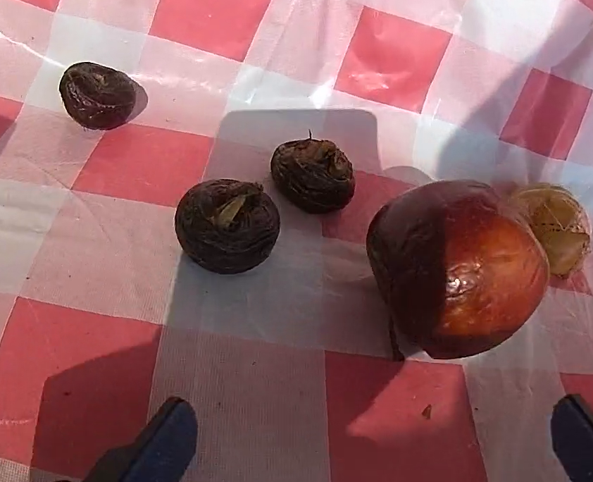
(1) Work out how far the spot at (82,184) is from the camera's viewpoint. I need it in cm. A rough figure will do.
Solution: approx. 17 cm
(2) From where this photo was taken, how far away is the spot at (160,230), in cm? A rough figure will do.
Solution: approx. 17 cm
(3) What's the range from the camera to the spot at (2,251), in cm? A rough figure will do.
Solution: approx. 14 cm
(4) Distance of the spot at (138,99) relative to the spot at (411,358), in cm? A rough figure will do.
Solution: approx. 19 cm
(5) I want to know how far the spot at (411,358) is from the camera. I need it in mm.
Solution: approx. 155 mm
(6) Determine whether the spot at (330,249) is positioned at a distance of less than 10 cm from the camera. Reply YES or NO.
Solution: NO
